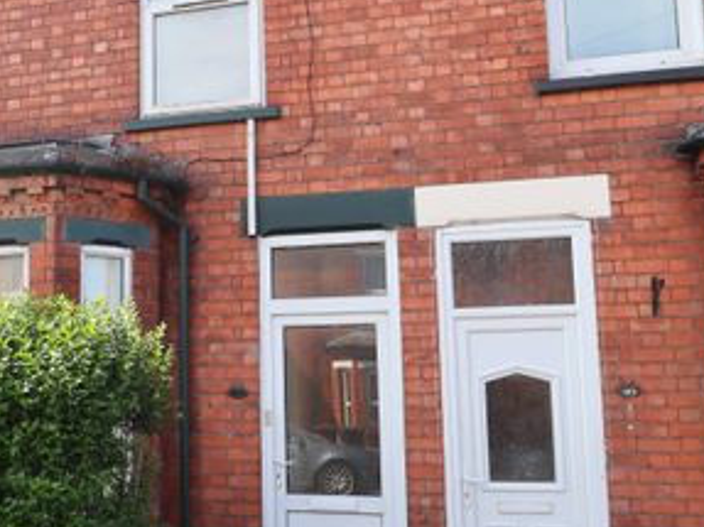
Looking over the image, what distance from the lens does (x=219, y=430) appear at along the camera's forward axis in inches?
229

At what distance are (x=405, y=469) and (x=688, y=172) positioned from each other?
2.54 metres

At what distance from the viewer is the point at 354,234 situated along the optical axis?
592 centimetres

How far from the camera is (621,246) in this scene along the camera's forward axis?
5642 mm

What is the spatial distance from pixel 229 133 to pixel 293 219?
0.81 meters

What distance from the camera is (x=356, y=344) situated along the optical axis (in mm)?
5843

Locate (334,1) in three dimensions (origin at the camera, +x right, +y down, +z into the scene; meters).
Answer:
(-0.14, -1.85, 6.21)

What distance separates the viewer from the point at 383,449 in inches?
223

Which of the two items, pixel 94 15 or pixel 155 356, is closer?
pixel 155 356

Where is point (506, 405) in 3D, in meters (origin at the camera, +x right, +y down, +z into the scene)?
(0.96, 0.91, 5.64)

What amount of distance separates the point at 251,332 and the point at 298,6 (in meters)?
2.36

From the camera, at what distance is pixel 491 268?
18.9 feet

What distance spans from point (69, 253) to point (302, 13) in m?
2.39

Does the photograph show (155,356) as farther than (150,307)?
No

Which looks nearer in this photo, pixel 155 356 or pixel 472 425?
pixel 155 356

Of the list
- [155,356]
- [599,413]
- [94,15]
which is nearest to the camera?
[155,356]

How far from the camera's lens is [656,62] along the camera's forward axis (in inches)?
233

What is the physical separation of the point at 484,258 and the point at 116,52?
314 cm

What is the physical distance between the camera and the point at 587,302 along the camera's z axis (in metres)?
5.63

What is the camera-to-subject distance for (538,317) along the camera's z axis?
5.67m

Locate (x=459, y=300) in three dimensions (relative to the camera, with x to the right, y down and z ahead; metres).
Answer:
(0.68, 0.25, 5.76)

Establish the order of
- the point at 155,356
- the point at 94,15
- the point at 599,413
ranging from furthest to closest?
the point at 94,15 → the point at 599,413 → the point at 155,356

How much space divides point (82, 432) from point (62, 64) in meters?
3.66
